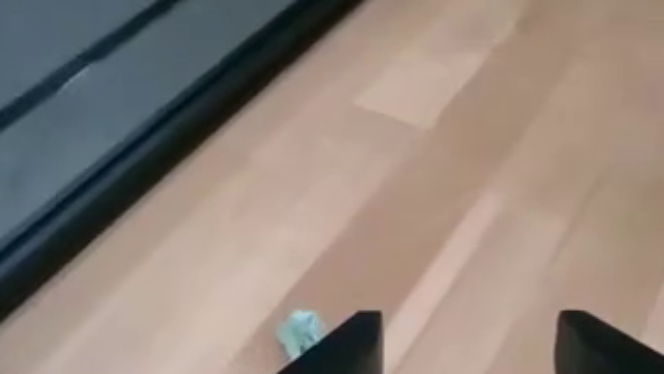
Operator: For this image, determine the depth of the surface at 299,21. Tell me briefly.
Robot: The camera is 16.2 in from the surface at 299,21.
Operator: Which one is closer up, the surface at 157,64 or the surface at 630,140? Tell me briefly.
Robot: The surface at 630,140 is nearer.
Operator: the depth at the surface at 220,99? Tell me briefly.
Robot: The depth is 14.6 in.
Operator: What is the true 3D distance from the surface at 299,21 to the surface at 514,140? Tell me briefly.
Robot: That's roughly 6.0 in.
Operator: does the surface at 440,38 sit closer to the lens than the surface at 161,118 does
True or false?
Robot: False.
